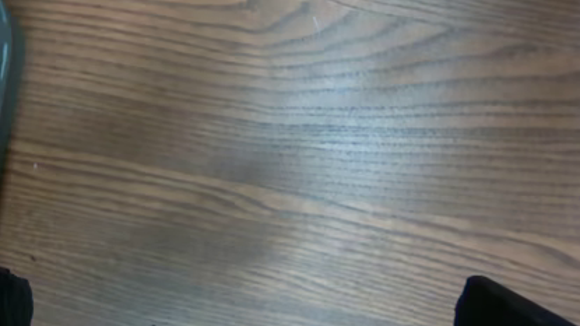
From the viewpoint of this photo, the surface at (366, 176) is 30.0 cm away.
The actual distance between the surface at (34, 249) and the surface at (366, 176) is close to 22.2 cm.
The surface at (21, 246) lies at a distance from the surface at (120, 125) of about 10.4 cm.
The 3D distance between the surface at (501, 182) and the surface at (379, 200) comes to 7.9 cm.
